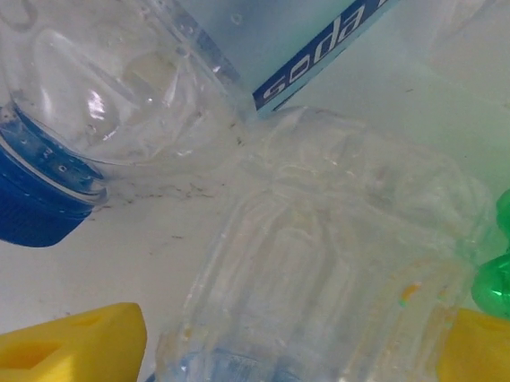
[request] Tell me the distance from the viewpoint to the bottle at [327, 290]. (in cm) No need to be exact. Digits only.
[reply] 11
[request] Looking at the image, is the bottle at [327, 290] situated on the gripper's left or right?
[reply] right
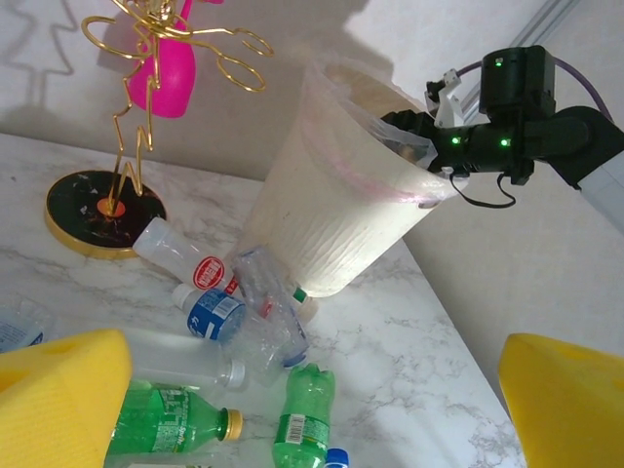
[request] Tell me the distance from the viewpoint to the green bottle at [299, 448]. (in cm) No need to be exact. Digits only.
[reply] 41
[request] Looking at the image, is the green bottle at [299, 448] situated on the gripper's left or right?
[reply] left
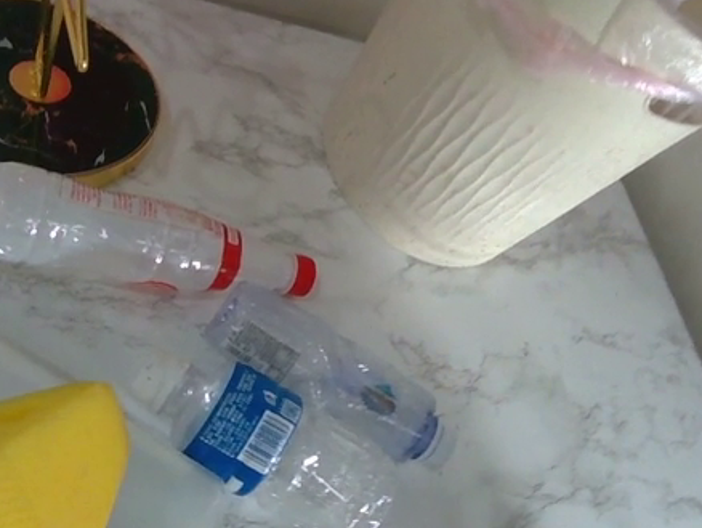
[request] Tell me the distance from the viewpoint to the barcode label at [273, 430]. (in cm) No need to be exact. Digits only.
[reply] 34
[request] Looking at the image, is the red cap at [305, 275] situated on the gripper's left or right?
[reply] left
